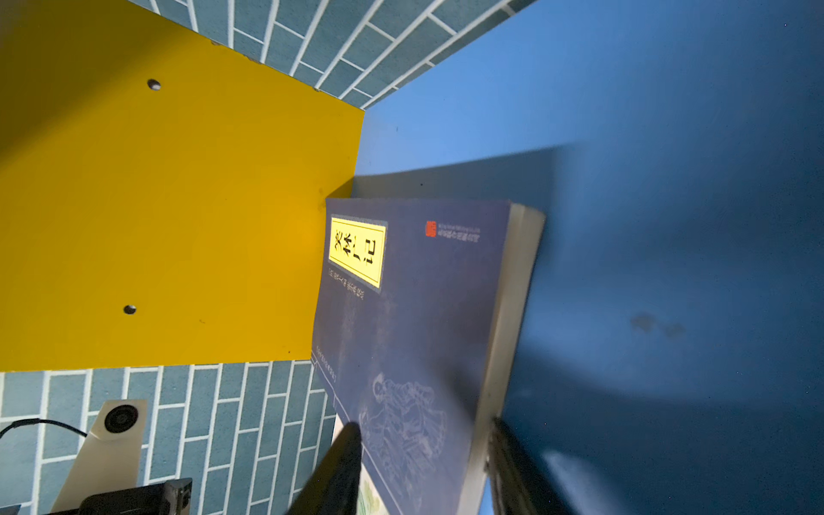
relative position of the topmost book at pixel x=427, y=271 wrt fingertips in gripper coords

right 0.004 meters, up 0.035 meters, forward 0.039 meters

